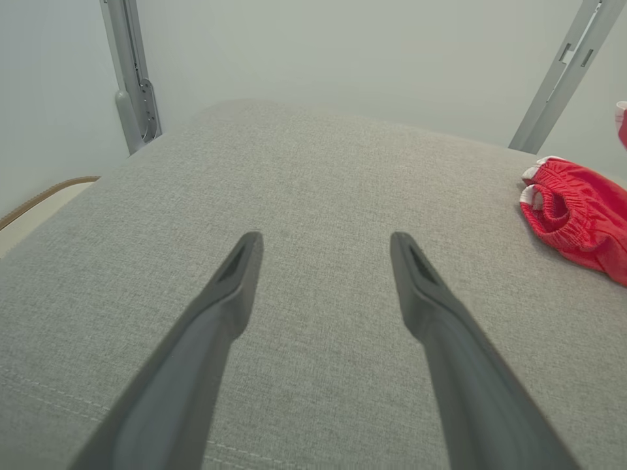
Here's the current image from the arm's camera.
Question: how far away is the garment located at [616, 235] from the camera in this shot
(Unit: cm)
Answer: ~24.9cm

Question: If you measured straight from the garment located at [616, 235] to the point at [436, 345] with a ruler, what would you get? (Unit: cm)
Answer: ~28.4cm

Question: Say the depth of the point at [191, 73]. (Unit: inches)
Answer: ~31.7in

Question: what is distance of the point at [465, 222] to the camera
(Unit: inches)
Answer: ~11.9in

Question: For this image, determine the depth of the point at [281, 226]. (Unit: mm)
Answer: ~276mm

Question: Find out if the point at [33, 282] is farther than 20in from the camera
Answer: no

